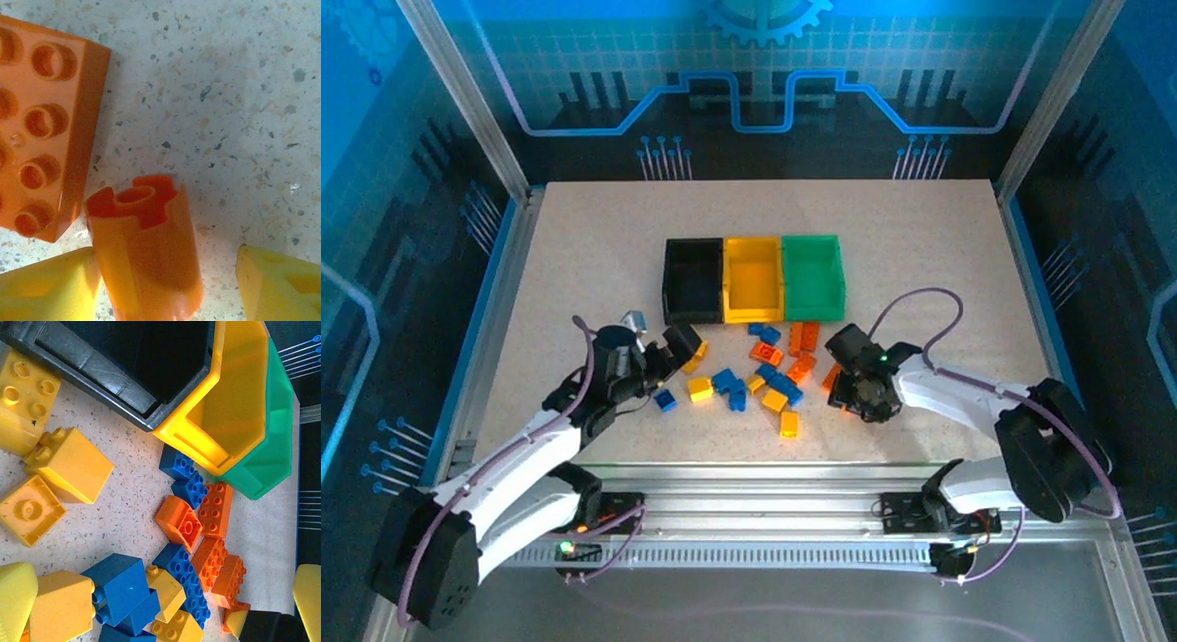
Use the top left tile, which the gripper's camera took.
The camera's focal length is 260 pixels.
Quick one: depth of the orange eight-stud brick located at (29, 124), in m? 0.072 m, roughly.
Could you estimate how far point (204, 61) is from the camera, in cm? It's 8.2 cm away.
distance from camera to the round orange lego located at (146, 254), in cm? Somewhere near 7.2 cm.
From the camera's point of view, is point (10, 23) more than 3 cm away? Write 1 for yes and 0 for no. 1
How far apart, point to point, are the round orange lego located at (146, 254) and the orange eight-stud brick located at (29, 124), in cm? Approximately 4.8 cm.
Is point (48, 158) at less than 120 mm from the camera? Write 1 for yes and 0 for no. 1
